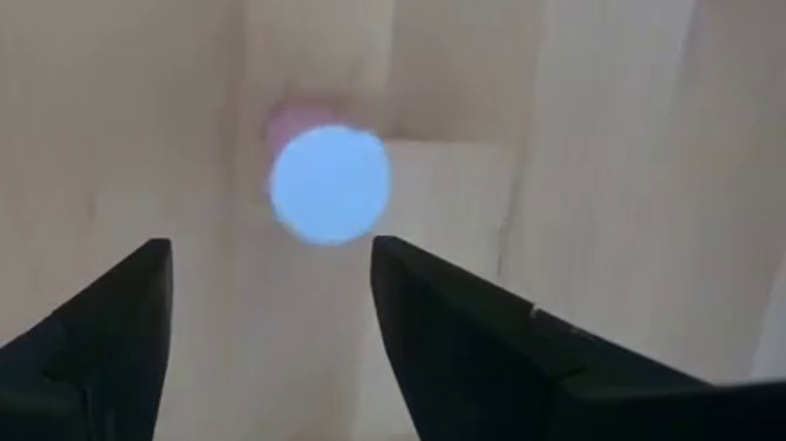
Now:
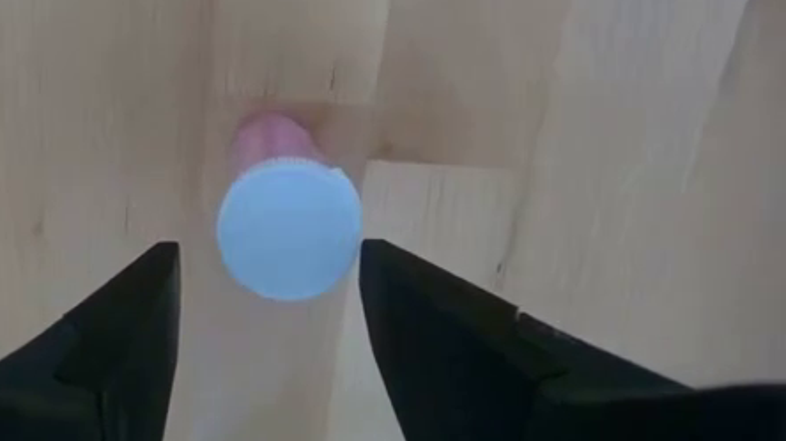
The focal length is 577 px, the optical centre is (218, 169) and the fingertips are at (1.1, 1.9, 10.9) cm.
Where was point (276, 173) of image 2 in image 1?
[320, 136]
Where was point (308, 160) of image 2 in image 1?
[346, 123]
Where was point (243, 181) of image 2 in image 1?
[289, 149]
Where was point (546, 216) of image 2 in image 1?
[541, 185]
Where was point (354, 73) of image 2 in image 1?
[368, 60]
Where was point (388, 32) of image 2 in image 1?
[395, 24]
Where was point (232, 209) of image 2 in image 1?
[284, 173]
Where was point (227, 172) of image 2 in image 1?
[266, 152]
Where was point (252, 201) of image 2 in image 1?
[301, 160]
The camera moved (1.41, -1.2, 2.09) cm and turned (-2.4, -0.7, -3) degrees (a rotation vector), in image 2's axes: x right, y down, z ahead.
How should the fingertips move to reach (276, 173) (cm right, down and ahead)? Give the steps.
In image 1: (320, 136)
Lens distortion: small
With the camera's turn undone = (320, 136) rotated by (2.4, 0.7, 3) degrees = (330, 117)
Disparity in y = 117 − 173 = -56 px
Pixels from centre = 117 − 169 = -52 px
Depth = (focal length × move down − pixels from centre × move ahead) ÷ disparity = (577 × (-1.2) − (-52) × 2.09) ÷ (-56) = (-692.4 − (-108.68)) ÷ (-56) = -583.72 ÷ (-56) = 10.4 cm
Right of the camera = (x − centre x) × depth ÷ focal length = (276 − 218) × 10.4 ÷ 577 = 1.0 cm
Down from the camera = (y − centre y) × depth ÷ focal length = (173 − 169) × 10.4 ÷ 577 = 0.1 cm
From the fingertips = (right, down, depth) − fingertips = (1.0, 0.1, 10.4) − (1.1, 1.9, 10.9) = (-0.1, -1.8, -0.5) cm
Between the fingers? no
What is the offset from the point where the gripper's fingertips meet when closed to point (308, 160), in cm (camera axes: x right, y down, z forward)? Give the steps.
In image 1: (346, 123)
Lens distortion: small
With the camera's turn undone = (346, 123) rotated by (2.4, 0.7, 3) degrees = (357, 105)
Disparity in y = 105 − 160 = -55 px
Pixels from centre = 105 − 169 = -64 px
Depth = (focal length × move down − pixels from centre × move ahead) ÷ disparity = (577 × (-1.2) − (-64) × 2.09) ÷ (-55) = (-692.4 − (-133.76)) ÷ (-55) = -558.64 ÷ (-55) = 10.2 cm
Right of the camera = (x − centre x) × depth ÷ focal length = (308 − 218) × 10.2 ÷ 577 = 1.6 cm
Down from the camera = (y − centre y) × depth ÷ focal length = (160 − 169) × 10.2 ÷ 577 = -0.2 cm
From the fingertips = (right, down, depth) − fingertips = (1.6, -0.2, 10.2) − (1.1, 1.9, 10.9) = (0.5, -2.1, -0.7) cm
Between the fingers? no
